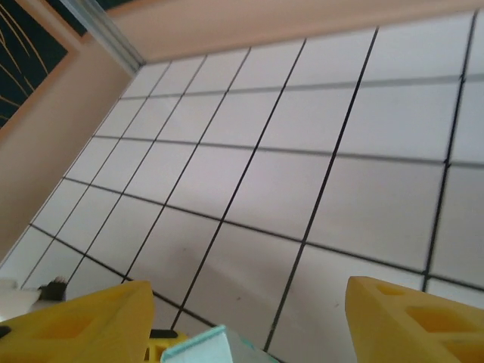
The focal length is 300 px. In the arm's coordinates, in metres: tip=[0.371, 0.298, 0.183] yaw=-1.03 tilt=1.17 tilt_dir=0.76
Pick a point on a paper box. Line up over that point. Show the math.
Paper box: at (204, 350)
Where the gripper would land: (356, 361)
Offset right in the image ≈ -0.060 m
Offset up in the image ≈ -0.003 m
Image right, in the arm's axes = (cos(yaw), sin(yaw)) = (cos(-1.03), sin(-1.03)) = (0.515, -0.857)
Image up, in the arm's axes = (-sin(yaw), cos(yaw)) = (0.857, 0.515)
Move = offset right × image right + offset up × image up = -0.060 × (0.515, -0.857) + (-0.003) × (0.857, 0.515) = (-0.033, 0.050) m
Goal = tip + move = (0.371, 0.298) + (-0.033, 0.050) = (0.338, 0.348) m
Length of the move = √((-0.033)² + 0.050²) = 0.060 m
Lined up already (within 0.02 m)? 0.060 ≥ 0.02, so no
